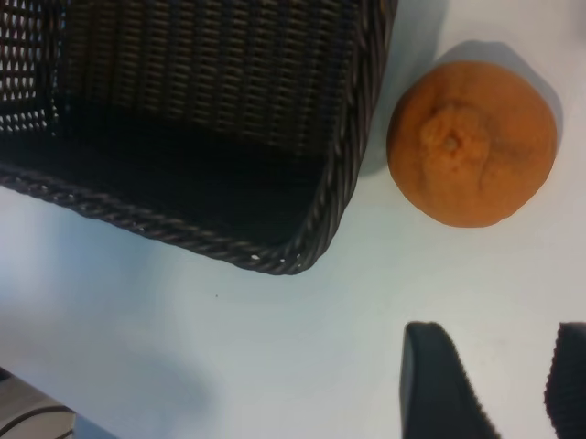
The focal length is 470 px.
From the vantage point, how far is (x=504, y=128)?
0.860 ft

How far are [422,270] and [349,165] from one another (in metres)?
0.125

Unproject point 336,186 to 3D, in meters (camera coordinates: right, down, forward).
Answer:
(0.021, -0.012, 0.247)

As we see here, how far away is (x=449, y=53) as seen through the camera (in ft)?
1.015

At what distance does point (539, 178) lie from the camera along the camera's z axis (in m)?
0.271

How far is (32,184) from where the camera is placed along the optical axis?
0.313 m

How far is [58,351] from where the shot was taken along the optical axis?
1.546 feet

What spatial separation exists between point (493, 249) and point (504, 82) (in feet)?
0.358

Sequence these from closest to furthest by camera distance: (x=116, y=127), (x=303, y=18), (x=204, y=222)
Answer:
(x=204, y=222), (x=303, y=18), (x=116, y=127)

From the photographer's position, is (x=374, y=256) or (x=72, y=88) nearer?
(x=374, y=256)

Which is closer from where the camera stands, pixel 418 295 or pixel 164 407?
pixel 418 295

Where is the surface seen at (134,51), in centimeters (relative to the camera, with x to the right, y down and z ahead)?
(-13.6, -13.2, 39.7)

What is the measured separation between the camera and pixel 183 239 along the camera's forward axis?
286 mm

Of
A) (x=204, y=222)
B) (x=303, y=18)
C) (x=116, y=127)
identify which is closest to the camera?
(x=204, y=222)

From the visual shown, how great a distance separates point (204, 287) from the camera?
1.318 ft

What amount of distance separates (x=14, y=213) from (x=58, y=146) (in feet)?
0.479

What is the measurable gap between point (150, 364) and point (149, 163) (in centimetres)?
19.0

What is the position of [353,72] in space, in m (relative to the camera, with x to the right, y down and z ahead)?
(0.029, -0.070, 0.240)

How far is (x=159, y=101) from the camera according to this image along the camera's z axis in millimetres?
392

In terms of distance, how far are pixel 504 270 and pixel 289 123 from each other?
0.181 metres

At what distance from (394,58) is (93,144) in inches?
9.80

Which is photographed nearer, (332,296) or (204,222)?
(204,222)

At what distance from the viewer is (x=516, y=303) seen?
12.26 inches
